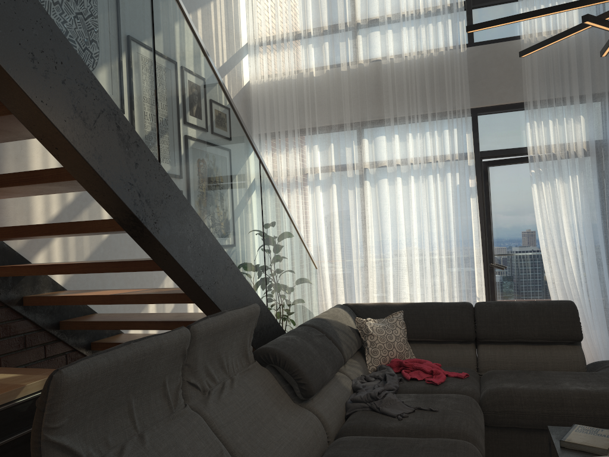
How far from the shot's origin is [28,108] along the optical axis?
1476 mm

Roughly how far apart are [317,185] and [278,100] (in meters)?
1.03

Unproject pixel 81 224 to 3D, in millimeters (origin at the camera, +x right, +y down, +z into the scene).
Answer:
(-890, -15, 2102)

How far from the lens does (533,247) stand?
5327mm

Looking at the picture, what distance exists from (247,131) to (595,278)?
357 centimetres

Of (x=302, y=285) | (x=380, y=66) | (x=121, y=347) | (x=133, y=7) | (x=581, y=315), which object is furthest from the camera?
(x=380, y=66)

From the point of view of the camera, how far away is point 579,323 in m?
3.37

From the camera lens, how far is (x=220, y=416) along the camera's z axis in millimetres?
1945

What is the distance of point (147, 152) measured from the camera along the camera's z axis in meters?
1.95

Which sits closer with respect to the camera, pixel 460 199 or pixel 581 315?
pixel 581 315

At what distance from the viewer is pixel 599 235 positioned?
187 inches

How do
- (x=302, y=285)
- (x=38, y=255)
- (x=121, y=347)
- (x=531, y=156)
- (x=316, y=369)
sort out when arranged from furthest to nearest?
(x=531, y=156)
(x=302, y=285)
(x=38, y=255)
(x=316, y=369)
(x=121, y=347)

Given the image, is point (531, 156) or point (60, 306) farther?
point (531, 156)

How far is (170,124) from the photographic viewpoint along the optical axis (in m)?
2.20

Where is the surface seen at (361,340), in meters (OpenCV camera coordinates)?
(0.38, 0.74, 3.51)

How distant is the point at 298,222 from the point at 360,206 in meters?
0.72

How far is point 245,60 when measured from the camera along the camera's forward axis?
19.4 ft

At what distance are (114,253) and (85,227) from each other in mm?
1560

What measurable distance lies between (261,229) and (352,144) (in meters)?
2.79

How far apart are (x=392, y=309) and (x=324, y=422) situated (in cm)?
152

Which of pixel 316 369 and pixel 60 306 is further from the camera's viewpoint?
pixel 60 306

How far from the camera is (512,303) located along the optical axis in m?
3.62

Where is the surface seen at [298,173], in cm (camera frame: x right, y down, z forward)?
(-6, -59, 561)
